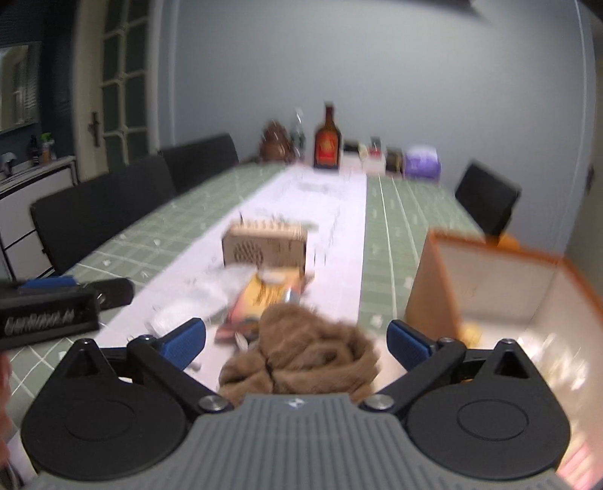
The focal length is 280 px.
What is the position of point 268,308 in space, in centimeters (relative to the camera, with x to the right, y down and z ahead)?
(-2.5, 4.8, 24.6)

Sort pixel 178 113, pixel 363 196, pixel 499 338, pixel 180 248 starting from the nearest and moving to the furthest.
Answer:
pixel 499 338
pixel 180 248
pixel 363 196
pixel 178 113

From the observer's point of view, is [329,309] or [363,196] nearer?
[329,309]

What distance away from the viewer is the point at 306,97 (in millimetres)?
1033

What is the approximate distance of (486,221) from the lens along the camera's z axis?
63.9 centimetres

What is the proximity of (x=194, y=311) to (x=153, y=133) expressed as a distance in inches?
52.23

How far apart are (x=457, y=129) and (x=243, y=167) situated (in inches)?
34.80

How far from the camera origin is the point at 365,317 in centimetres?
33.2

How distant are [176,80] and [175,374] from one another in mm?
1460

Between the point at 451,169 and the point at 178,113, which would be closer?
the point at 451,169

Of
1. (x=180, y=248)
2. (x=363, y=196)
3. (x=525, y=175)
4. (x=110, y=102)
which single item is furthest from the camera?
(x=110, y=102)

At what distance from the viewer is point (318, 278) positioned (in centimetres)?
40.2

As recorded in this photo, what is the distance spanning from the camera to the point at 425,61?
2.774ft

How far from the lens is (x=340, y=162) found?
1.047 metres

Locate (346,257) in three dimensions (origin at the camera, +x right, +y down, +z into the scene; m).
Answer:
(0.081, 0.007, 0.459)

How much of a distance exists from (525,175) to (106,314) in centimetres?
149.4

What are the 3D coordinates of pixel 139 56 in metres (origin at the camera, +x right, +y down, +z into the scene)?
(-0.908, -1.136, 1.140)

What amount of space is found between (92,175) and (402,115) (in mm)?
1949

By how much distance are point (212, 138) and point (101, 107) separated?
1197 millimetres

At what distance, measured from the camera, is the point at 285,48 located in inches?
37.15

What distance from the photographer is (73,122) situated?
1.289 m

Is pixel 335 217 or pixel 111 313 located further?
pixel 335 217

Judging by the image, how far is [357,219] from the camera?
0.606m
